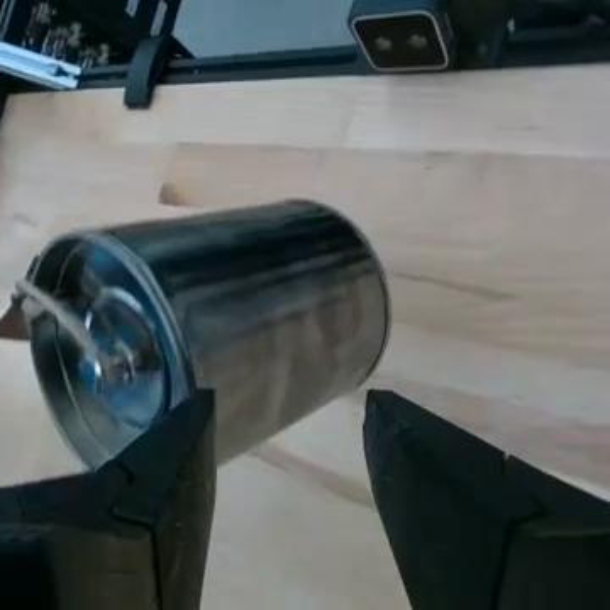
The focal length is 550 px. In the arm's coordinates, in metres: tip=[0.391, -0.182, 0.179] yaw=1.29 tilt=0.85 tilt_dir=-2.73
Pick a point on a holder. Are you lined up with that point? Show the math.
Holder: at (216, 341)
Where the gripper would land if lowered vertically: (492, 437)
Error right in the picture ~ -0.023 m
Error up in the picture ~ 0.017 m
Picture right, in the arm's axes = (cos(yaw), sin(yaw)) = (cos(1.29), sin(1.29)) = (0.277, 0.961)
Picture up, in the arm's axes = (-sin(yaw), cos(yaw)) = (-0.961, 0.277)
Move = error right * picture right + error up * picture up = -0.023 * (0.277, 0.961) + 0.017 * (-0.961, 0.277) = (-0.023, -0.017) m
New position = tip + move = (0.391, -0.182) + (-0.023, -0.017) = (0.368, -0.199) m
Length of the move = sqrt((-0.023)**2 + (-0.017)**2) = 0.029 m
Lined up (within 0.02 m)? 0.029 >= 0.02, so no
